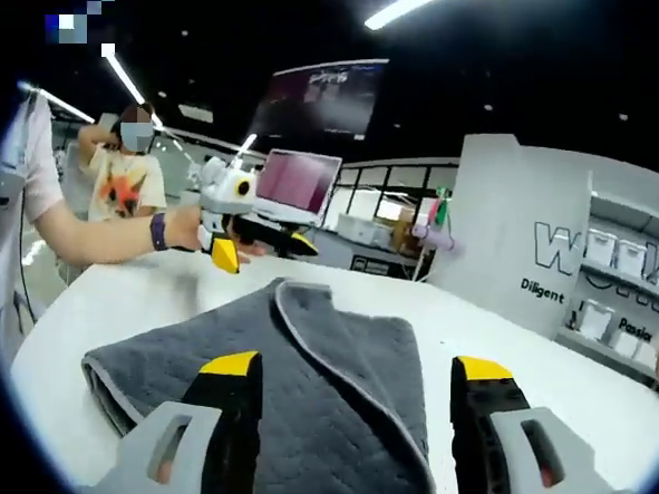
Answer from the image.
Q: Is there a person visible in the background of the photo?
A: Yes, a person stands in the background on the left.
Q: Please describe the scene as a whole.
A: A folded grey cloth lies on a white table in an indoor room with a dark ceiling and bright strip lights. Black and yellow gripper jaws appear in the foreground, and an arm on the left reaches towards another white, black and yellow device. Farther back are a person in a printed light-coloured shirt, screens, and a wall with lettering beside shelves.
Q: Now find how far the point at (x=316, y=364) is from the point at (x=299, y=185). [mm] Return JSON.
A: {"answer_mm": 759}
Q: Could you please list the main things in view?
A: The view includes a grey cloth, a white table, gripper jaws with yellow tips, people, screens, and shelves holding white containers.
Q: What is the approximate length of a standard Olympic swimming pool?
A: 50 metres
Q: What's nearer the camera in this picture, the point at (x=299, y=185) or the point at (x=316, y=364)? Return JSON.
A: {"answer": "point at (x=316, y=364)"}
